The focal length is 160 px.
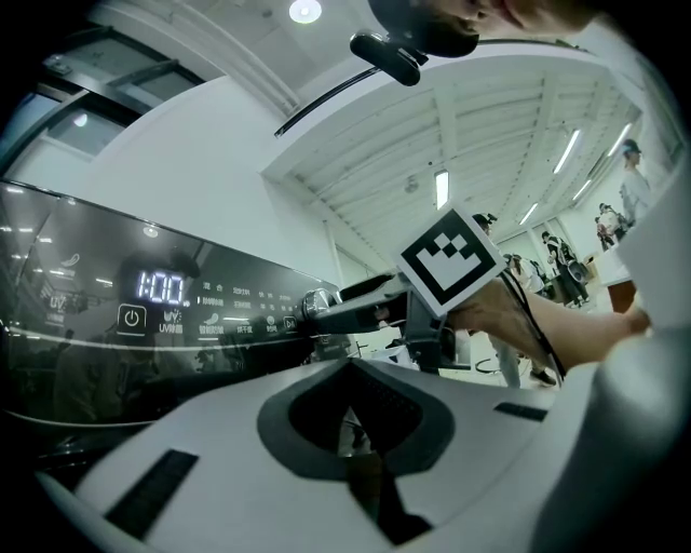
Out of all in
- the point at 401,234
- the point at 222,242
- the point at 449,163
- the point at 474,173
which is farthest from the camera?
the point at 401,234

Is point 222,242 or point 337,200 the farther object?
point 337,200

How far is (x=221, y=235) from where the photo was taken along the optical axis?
85.1 centimetres

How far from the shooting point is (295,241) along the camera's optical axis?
1524mm

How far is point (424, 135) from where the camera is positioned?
1.51 m

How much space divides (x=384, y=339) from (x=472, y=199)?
138.97 inches

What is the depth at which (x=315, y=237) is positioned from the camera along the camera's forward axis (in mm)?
1925

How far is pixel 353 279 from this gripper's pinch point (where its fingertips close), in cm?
285.3

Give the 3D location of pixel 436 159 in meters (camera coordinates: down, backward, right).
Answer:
(-1.651, -1.853, 1.265)

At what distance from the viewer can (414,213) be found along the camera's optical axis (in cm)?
296.5

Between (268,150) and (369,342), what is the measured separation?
298.9 cm

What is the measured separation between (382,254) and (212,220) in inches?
156.65

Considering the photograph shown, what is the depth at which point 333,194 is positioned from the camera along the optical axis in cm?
218.2

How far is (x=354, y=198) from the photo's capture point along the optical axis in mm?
2331

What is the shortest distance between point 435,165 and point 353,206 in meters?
1.41

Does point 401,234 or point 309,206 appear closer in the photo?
point 309,206

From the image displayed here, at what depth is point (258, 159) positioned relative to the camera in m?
1.41

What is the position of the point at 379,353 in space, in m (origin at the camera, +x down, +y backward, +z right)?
(0.792, -1.545, 0.326)

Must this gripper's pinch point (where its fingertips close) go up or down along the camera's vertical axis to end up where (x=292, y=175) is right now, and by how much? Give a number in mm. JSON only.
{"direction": "up", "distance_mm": 1263}

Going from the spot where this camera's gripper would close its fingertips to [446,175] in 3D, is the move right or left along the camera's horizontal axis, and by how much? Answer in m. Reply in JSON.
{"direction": "right", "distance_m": 1.277}

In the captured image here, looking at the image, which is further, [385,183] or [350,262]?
[350,262]

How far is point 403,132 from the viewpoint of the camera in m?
1.47

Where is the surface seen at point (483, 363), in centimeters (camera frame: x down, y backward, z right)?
(138.3, -194.5, 213.7)

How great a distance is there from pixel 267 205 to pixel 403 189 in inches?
80.22

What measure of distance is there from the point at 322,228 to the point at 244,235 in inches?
51.02

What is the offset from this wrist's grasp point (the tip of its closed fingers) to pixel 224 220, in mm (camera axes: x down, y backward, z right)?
(-412, -780, -812)

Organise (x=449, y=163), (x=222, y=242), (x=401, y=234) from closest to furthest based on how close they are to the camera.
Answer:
(x=222, y=242) < (x=449, y=163) < (x=401, y=234)
